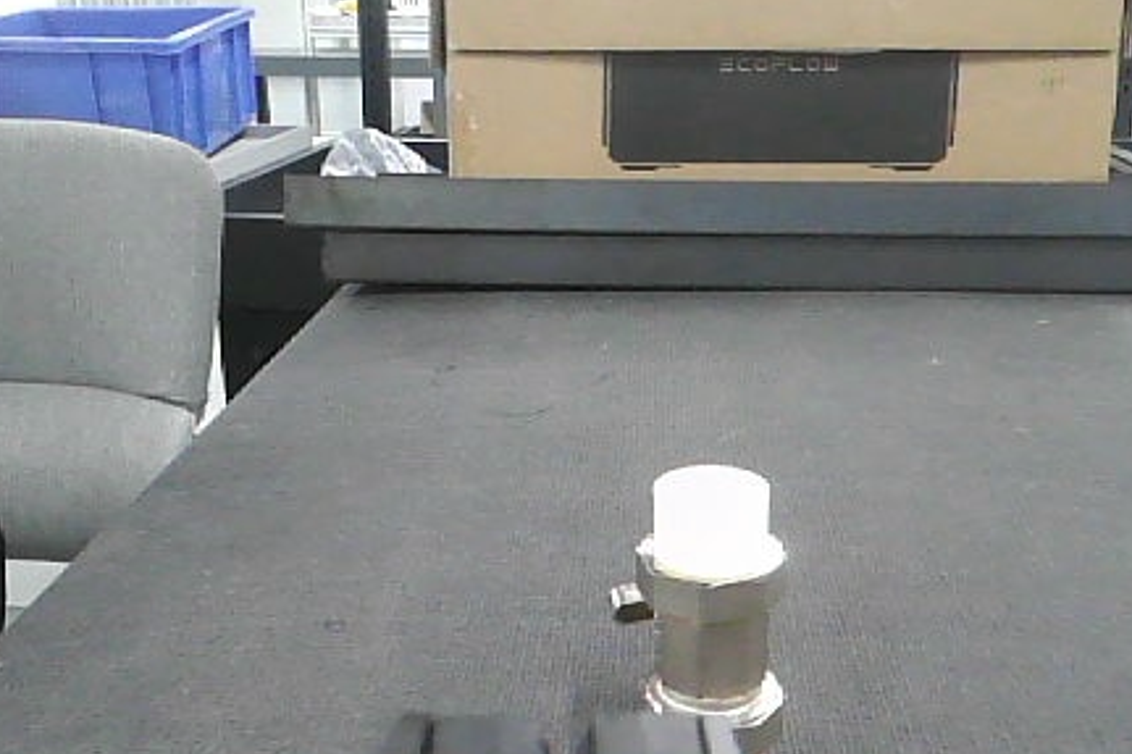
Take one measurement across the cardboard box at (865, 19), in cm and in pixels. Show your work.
Real size: about 45.7 cm
Edges: (442, 19), (1120, 19)
Apparent size = 1120 - 442 = 678 px
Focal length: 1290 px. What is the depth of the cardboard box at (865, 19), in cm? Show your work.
Distance = focal length * real size / apparent size = 1290 * 45.7 / 678 = 87.0 cm
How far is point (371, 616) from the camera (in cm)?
46.3
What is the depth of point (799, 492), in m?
0.557
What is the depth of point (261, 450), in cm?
62.5
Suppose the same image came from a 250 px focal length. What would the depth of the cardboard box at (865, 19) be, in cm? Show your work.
Distance = focal length * real size / apparent size = 250 * 45.7 / 678 = 16.9 cm
